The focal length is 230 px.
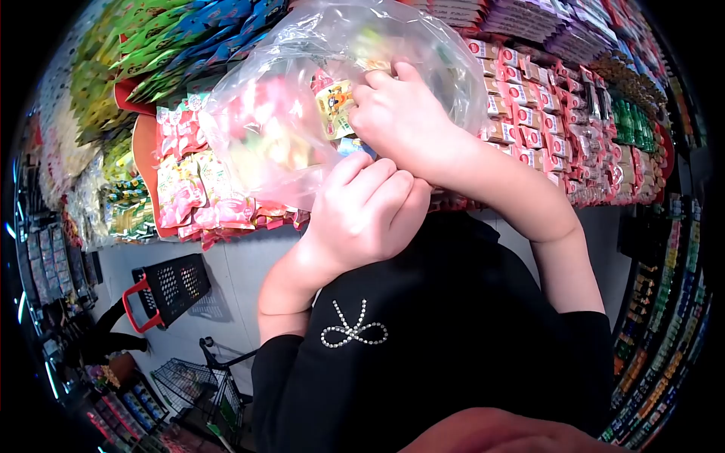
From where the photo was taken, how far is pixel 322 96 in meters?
0.252

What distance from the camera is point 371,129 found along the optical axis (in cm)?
16.3

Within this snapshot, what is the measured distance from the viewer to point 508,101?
24.5 centimetres

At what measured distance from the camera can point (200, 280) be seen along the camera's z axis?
1.414 m

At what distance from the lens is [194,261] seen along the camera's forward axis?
55.47 inches

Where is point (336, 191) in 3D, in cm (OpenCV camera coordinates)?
(-1.8, -2.7, 15.2)

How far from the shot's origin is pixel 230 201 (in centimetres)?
28.7

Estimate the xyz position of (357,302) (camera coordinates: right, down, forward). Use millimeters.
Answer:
(-7, 66, 214)

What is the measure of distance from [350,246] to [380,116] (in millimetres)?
96

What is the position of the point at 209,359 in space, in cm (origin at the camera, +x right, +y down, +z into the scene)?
(-129.7, 106.6, 141.0)

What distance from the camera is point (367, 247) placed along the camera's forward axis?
0.146m

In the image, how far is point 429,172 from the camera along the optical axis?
165mm

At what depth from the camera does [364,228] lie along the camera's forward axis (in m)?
0.142

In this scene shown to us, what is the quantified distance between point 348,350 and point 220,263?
1.708 metres
